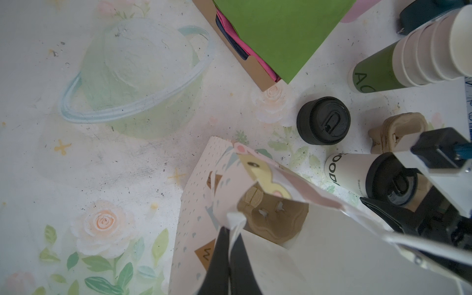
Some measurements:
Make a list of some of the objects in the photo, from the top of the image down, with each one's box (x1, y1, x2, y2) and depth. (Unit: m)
- green paper sheet: [213, 0, 355, 83], 0.286 m
- brown cardboard box: [193, 0, 276, 91], 0.301 m
- pink paper sheet: [217, 9, 280, 82], 0.274 m
- white paper cup: [403, 27, 432, 85], 0.259 m
- white paper cup: [392, 35, 421, 87], 0.273 m
- black plastic lid: [297, 97, 351, 145], 0.309 m
- white paper cup: [324, 154, 380, 197], 0.304 m

